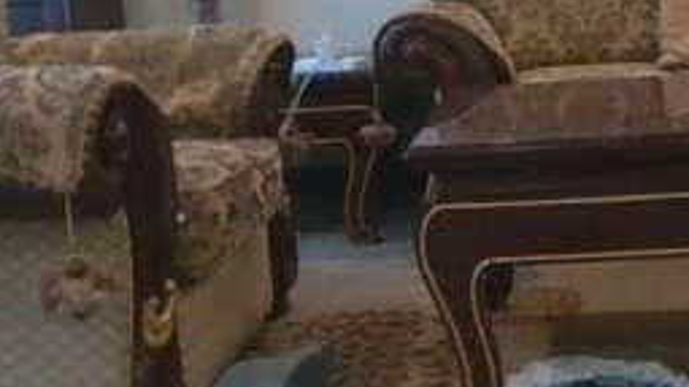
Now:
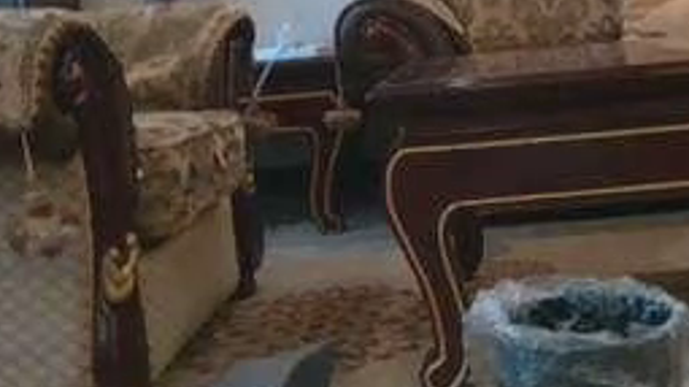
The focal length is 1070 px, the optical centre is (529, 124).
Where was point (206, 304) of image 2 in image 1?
[240, 333]
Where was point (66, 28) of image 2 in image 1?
[111, 88]
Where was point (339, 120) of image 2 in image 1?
[375, 135]
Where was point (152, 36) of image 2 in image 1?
[194, 60]
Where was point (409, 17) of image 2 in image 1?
[448, 36]
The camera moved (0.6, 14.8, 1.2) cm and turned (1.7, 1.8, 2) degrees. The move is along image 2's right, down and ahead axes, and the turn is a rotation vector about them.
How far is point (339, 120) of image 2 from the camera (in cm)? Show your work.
Same point in image 1: (375, 135)
Lens distortion: small
With the camera's turn undone = (375, 135) rotated by (-1.7, -1.8, -2) degrees = (341, 173)
Disparity in y = 173 - 120 = 53 px
Pixels from centre = 173 - 124 = 49 px
Depth = (focal length × move down - pixels from centre × move ahead) / disparity = (1070 × 14.8 - 49 × 1.2) / 53 = (15836 - 58.8) / 53 = 15777.2 / 53 = 297.7 cm
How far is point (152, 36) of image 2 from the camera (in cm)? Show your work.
Same point in image 1: (194, 60)
Lens distortion: small
With the camera's turn undone = (194, 60) rotated by (-1.7, -1.8, -2) degrees = (156, 104)
Disparity in y = 104 - 36 = 68 px
Pixels from centre = 104 - 124 = -20 px
Depth = (focal length × move down - pixels from centre × move ahead) / disparity = (1070 × 14.8 - (-20) × 1.2) / 68 = (15836 - (-24)) / 68 = 15860 / 68 = 233.2 cm
